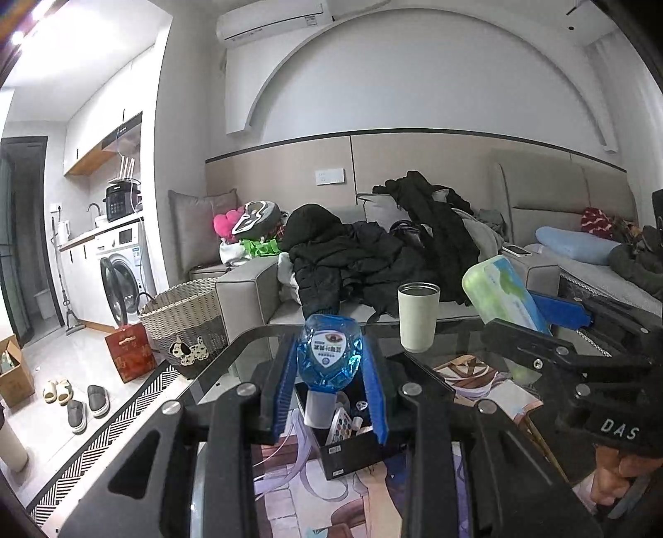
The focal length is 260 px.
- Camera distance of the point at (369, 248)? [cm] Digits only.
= 106.7
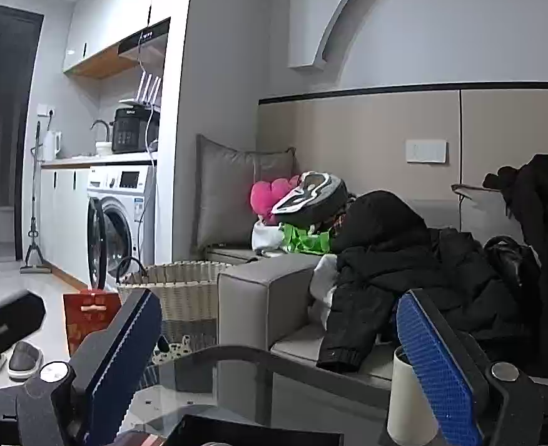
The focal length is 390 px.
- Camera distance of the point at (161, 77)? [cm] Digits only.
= 214.1
